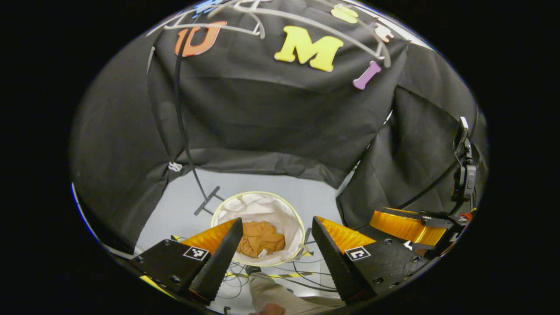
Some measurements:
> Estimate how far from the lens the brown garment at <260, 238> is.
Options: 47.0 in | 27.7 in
27.7 in
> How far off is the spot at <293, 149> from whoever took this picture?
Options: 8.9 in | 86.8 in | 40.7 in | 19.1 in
40.7 in
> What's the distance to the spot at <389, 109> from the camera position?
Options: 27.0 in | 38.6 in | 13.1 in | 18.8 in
27.0 in
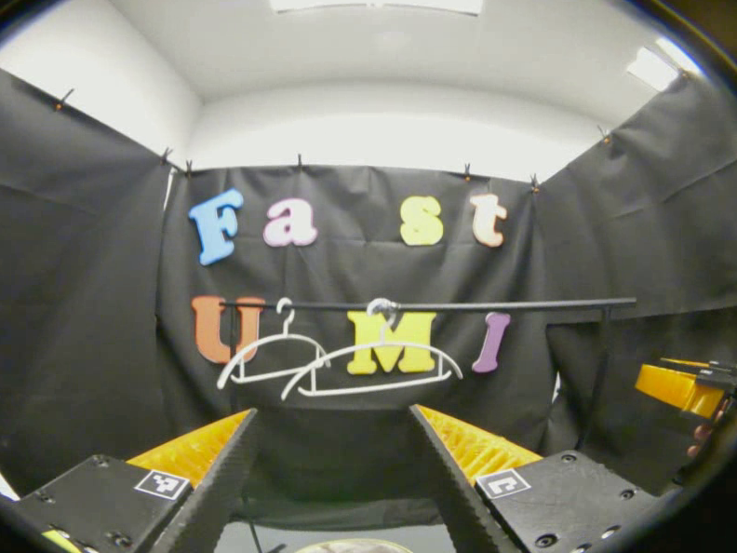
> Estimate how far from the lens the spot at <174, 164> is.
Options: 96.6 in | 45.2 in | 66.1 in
45.2 in
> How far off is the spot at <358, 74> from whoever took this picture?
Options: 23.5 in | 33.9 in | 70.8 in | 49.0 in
70.8 in
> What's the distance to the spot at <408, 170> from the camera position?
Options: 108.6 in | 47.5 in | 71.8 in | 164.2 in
47.5 in
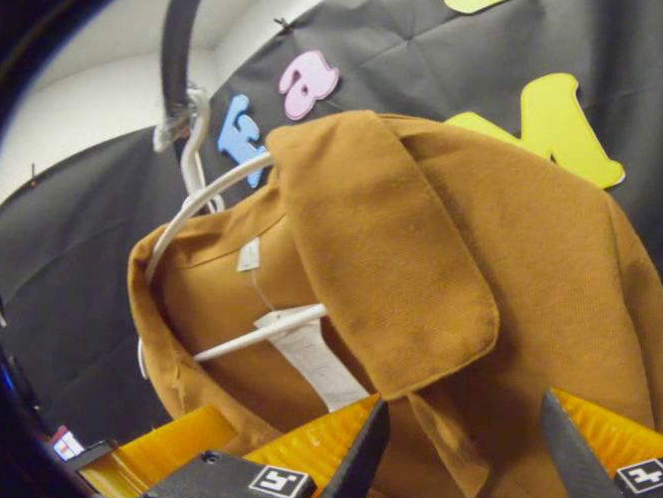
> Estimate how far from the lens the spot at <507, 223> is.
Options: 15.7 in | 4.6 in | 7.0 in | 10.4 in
4.6 in
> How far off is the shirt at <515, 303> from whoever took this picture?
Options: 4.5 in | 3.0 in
4.5 in
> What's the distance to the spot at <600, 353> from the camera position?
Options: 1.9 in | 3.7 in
3.7 in
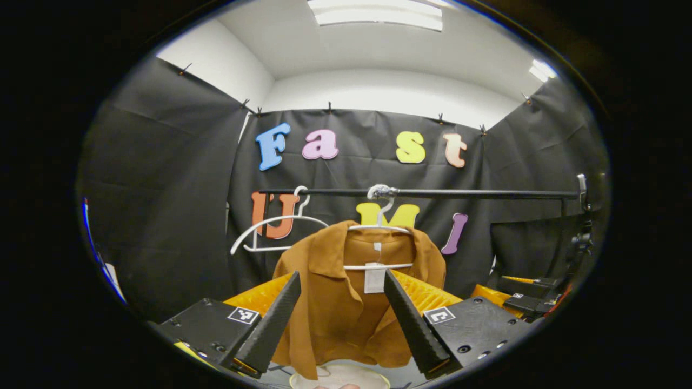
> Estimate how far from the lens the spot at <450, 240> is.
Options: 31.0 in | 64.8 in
31.0 in
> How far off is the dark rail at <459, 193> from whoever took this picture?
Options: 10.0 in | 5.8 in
10.0 in
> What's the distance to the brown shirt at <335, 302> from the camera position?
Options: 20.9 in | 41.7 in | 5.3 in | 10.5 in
10.5 in
